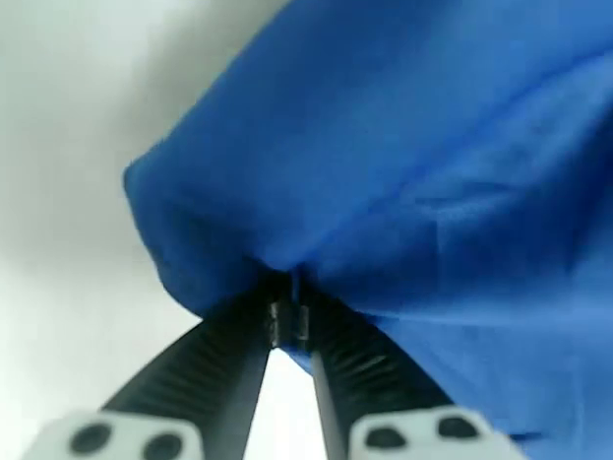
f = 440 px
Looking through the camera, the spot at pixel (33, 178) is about twelve centimetres away.
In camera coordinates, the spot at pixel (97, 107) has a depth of eleven centimetres.
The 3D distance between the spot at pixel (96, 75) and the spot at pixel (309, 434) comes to thirteen centimetres.
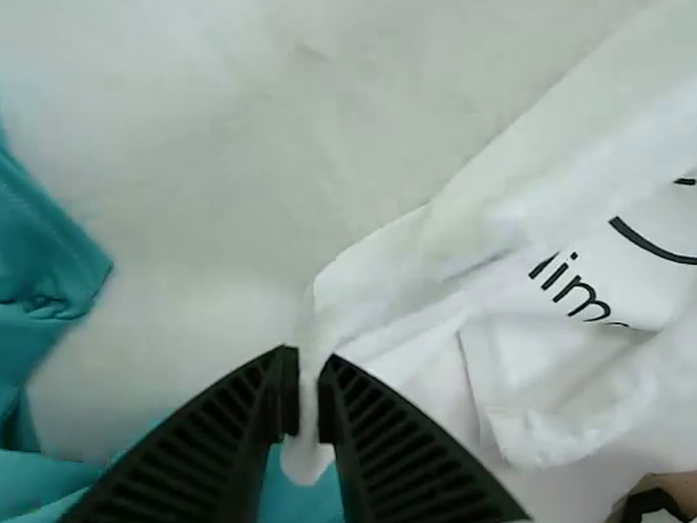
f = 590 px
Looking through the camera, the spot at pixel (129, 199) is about twenty-two centimetres away.
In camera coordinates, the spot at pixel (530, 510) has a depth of twenty-six centimetres.
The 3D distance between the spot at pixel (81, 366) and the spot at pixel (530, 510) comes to twenty centimetres.
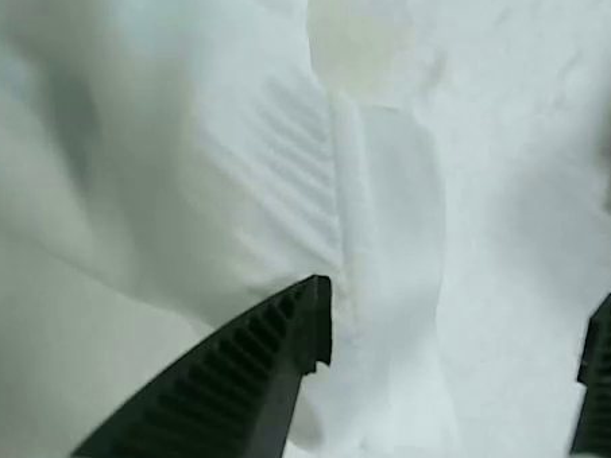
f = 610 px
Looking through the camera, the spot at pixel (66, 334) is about twenty centimetres away.
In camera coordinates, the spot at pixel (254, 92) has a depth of twenty centimetres.
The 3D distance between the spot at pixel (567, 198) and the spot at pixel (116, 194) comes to fifteen centimetres.
